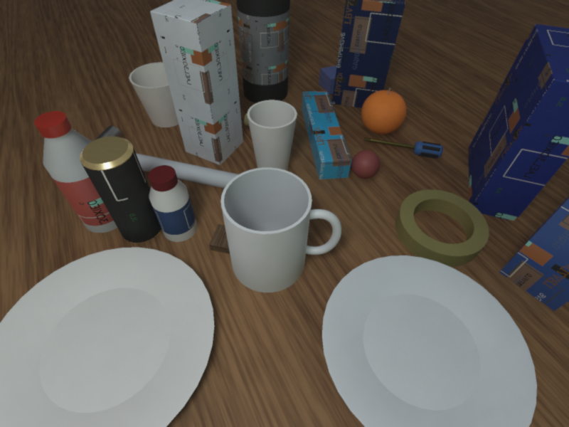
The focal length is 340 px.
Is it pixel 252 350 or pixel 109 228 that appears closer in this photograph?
pixel 252 350

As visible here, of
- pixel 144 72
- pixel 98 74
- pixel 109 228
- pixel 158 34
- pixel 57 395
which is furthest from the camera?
pixel 98 74

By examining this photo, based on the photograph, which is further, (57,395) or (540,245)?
(540,245)

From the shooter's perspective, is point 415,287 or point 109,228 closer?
point 415,287

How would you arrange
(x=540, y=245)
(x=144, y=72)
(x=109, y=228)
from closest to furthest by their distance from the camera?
(x=540, y=245) → (x=109, y=228) → (x=144, y=72)

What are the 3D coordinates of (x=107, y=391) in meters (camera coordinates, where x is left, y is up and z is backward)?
(0.169, -0.169, -0.327)

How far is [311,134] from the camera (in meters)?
0.568

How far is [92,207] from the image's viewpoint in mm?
418

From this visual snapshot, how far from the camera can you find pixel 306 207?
36.8cm

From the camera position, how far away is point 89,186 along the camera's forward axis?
1.301 feet

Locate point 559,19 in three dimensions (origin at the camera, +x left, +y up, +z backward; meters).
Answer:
(-0.775, 0.547, -0.969)

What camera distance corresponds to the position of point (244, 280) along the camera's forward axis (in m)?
0.398

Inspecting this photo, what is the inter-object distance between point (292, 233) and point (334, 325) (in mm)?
114

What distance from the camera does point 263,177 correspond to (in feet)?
1.254

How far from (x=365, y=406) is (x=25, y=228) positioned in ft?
1.536

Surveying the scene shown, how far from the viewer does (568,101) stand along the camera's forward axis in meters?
0.350

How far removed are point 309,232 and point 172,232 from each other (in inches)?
6.93

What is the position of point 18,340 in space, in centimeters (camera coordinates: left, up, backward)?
(27.1, -12.9, -34.9)

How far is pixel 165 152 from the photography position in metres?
0.563

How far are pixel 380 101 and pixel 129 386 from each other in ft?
1.691

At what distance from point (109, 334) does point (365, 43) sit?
0.559 meters

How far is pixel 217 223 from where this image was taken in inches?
18.44

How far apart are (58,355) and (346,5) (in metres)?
0.599
